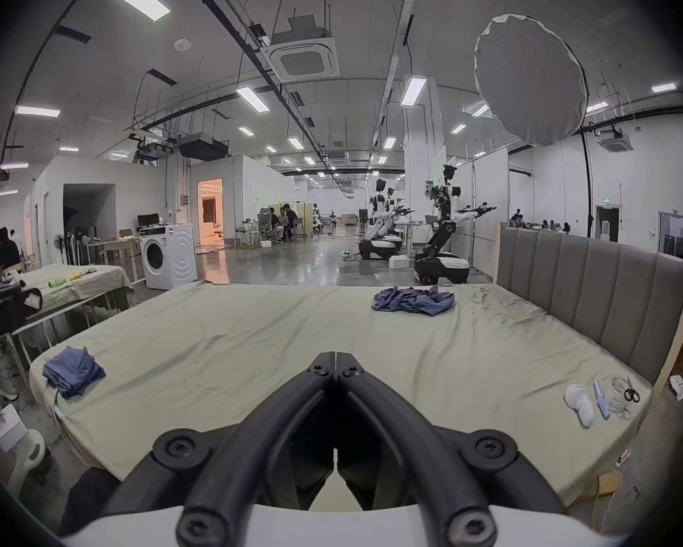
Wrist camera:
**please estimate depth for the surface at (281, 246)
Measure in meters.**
about 6.42 meters

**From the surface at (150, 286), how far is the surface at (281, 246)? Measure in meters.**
about 4.26 meters

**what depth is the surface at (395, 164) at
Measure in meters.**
about 7.59 meters

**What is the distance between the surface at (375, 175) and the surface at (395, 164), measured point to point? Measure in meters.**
about 0.88 meters

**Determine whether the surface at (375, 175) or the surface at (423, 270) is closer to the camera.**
the surface at (423, 270)

